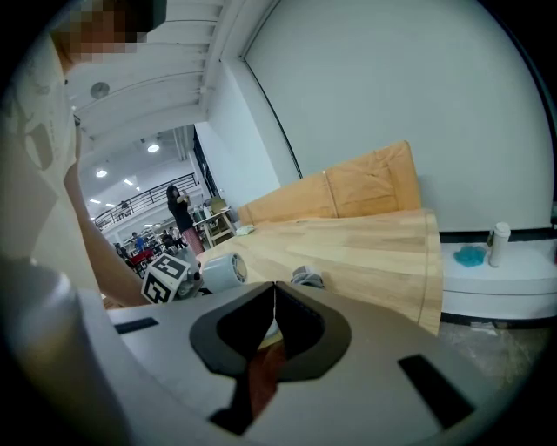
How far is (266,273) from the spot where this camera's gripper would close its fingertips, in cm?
35.7

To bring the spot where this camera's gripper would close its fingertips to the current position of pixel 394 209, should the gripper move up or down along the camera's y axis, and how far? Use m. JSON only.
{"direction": "up", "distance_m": 0.101}

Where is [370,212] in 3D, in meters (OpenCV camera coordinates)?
(0.433, -0.041, 0.548)

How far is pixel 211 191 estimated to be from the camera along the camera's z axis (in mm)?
5198

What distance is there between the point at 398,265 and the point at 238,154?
1662mm

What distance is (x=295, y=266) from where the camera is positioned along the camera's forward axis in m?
0.411

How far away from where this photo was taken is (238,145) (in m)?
1.327

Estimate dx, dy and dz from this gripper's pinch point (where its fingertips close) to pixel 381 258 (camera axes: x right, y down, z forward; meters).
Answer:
(0.266, 0.042, 0.168)

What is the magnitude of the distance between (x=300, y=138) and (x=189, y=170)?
689.4cm

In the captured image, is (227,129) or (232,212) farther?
(232,212)

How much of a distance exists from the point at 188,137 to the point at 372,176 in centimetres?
667.5

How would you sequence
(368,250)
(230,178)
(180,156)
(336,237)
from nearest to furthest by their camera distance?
1. (368,250)
2. (336,237)
3. (230,178)
4. (180,156)

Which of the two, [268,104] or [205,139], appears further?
[205,139]

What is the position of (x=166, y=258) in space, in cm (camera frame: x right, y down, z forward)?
(-21.6, 7.3, 20.4)

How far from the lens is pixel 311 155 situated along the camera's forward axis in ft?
3.211

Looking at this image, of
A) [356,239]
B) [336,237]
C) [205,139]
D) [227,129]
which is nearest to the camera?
[356,239]

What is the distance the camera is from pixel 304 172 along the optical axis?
3.647ft

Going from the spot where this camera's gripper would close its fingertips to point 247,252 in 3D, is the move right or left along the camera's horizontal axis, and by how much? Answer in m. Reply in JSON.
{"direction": "left", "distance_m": 0.165}

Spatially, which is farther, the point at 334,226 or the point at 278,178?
the point at 278,178

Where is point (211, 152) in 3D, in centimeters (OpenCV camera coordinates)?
(-129.5, -131.9, 223.4)

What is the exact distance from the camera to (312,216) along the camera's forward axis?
85.8 cm

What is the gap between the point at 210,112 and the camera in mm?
1596

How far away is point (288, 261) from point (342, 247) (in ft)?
0.625

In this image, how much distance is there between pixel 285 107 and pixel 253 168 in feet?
2.121

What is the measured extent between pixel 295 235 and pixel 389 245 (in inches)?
17.14

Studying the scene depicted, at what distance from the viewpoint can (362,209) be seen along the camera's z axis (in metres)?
0.575

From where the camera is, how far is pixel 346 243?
413 mm
